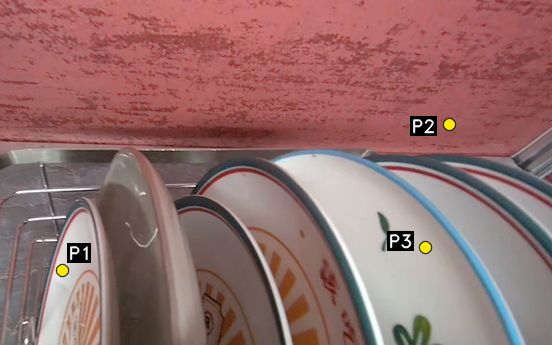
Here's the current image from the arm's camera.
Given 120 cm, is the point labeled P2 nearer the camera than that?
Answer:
Yes.
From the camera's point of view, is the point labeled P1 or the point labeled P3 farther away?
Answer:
The point labeled P1.
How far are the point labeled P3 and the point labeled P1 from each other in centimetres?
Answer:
20.4 cm.
